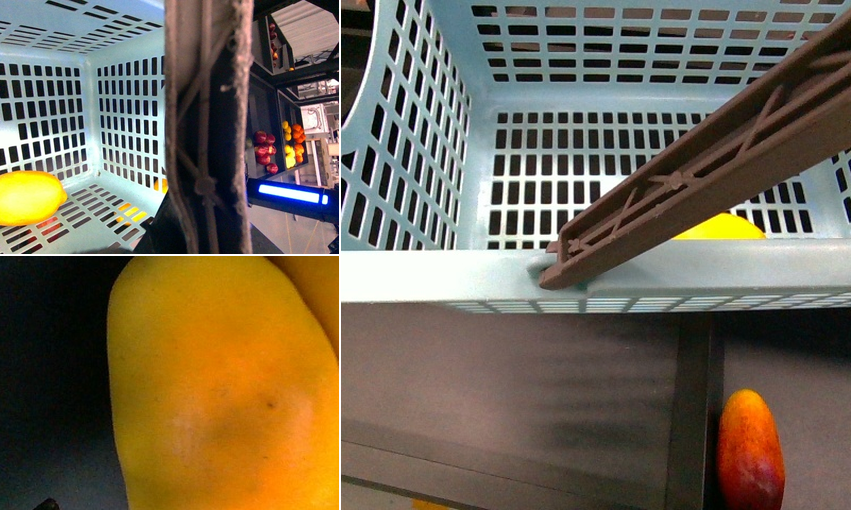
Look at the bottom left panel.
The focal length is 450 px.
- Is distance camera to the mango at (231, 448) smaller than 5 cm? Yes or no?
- no
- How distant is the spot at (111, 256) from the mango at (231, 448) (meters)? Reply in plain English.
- The real-world distance between the mango at (231, 448) and the spot at (111, 256) is approximately 0.087 m.
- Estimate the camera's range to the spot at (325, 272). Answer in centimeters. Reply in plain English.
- The spot at (325, 272) sits 11.7 cm from the camera.
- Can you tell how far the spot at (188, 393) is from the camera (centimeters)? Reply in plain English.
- The spot at (188, 393) has a depth from the camera of 10.1 cm.
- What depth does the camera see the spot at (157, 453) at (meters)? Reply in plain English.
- From the viewpoint of this photo, the spot at (157, 453) is 0.104 m away.
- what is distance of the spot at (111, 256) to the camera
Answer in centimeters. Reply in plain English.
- The spot at (111, 256) sits 15.7 cm from the camera.
